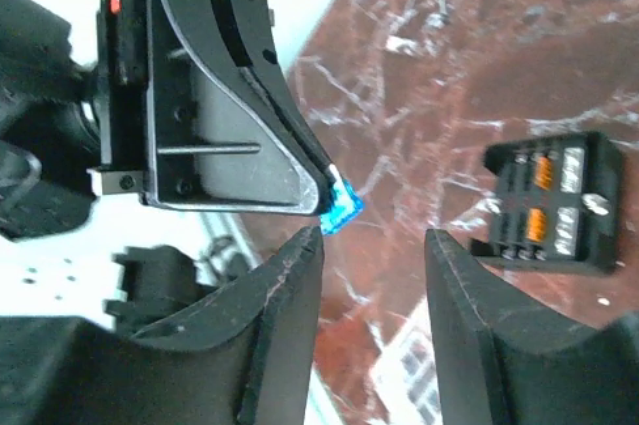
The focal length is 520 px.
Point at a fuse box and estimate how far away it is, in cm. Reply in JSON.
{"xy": [555, 203], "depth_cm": 32.0}
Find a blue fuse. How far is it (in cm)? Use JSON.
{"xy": [341, 212], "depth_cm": 17.3}
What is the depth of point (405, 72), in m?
0.524
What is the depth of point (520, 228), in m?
0.332
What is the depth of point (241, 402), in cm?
6.5
